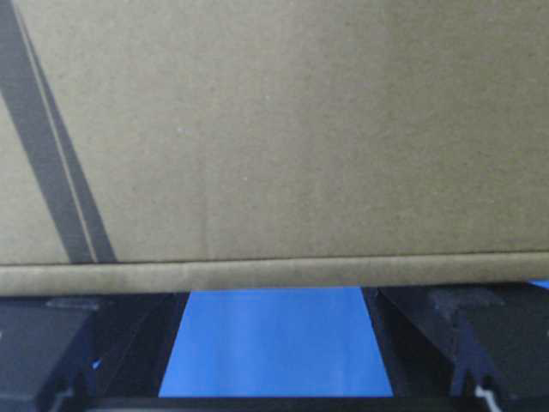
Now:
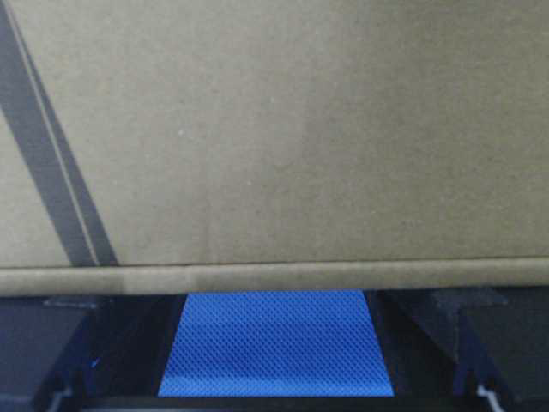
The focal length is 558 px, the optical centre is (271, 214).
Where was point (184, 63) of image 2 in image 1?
moved
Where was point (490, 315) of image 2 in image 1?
on the gripper
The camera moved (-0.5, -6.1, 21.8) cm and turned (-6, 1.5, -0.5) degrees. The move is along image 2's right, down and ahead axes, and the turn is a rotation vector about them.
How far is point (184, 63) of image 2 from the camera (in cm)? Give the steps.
Match in image 1: it moved, so can't triangulate
Depth by eye ≈ 7.8 cm
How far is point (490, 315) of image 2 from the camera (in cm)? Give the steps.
Match in image 1: it moves with the camera, so can't triangulate
Depth by eye ≈ 8.6 cm
